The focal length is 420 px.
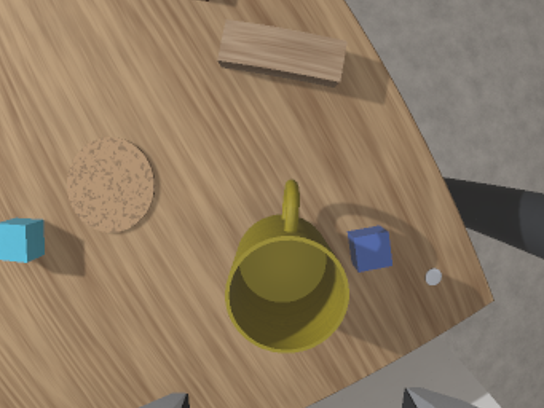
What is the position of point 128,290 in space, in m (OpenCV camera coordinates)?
(-0.148, 0.088, 0.408)

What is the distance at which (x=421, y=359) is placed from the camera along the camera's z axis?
0.91 metres

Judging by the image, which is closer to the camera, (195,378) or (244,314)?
(244,314)

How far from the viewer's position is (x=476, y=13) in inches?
44.52

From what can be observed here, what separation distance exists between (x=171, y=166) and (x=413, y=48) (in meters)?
1.01

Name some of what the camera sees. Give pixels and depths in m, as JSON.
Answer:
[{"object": "block", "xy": [281, 53], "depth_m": 0.353}, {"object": "coin", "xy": [433, 276], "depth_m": 0.406}, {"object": "coaster", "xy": [110, 184], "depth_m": 0.391}, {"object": "cube", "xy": [370, 249], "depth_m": 0.371}, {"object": "mug", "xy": [286, 282], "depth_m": 0.404}]

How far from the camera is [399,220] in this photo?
40.2 centimetres

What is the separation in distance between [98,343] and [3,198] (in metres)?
0.19

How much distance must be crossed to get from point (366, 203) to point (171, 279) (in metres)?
0.21

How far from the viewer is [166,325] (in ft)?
1.35

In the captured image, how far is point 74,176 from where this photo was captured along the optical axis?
390mm

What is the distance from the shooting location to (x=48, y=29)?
0.38m

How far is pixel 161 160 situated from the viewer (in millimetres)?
393

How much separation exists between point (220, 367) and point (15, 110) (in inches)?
13.91

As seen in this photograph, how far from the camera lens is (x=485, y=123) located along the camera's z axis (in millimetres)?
1171

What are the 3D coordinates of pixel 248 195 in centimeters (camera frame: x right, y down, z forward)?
(-2.3, -0.8, 39.8)
